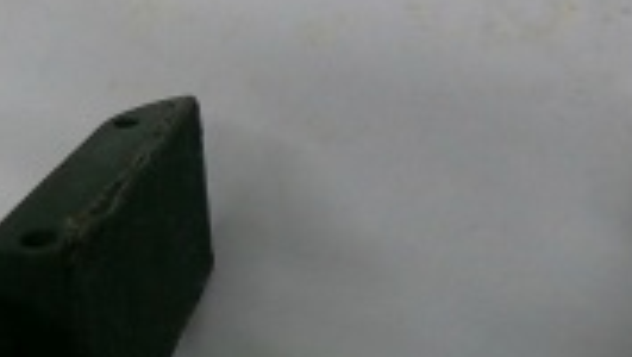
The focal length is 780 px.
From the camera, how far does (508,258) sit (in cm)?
10.4

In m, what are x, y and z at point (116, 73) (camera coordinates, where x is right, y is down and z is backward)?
(-0.030, -0.016, -0.121)

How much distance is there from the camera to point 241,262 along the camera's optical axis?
0.350ft

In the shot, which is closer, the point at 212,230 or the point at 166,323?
the point at 166,323

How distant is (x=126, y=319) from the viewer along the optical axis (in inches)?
2.86

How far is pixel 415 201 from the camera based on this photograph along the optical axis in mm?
108

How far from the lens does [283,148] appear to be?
11.3 centimetres

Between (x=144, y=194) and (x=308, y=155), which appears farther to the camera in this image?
(x=308, y=155)

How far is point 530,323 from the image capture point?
10.0 cm

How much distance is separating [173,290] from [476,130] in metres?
0.051

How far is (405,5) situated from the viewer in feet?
0.402

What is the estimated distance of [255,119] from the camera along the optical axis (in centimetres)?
11.6

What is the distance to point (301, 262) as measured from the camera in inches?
4.18

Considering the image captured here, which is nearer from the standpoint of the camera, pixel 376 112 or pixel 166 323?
pixel 166 323

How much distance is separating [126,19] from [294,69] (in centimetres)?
2.8

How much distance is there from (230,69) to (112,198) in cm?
5.3

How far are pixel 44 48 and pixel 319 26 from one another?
4.2 cm

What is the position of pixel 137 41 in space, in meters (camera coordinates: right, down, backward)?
(-0.027, -0.021, -0.123)

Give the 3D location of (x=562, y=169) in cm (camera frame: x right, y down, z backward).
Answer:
(3.6, -0.1, -10.9)

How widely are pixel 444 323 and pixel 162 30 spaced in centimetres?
6.3

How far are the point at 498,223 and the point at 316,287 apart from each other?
0.026m
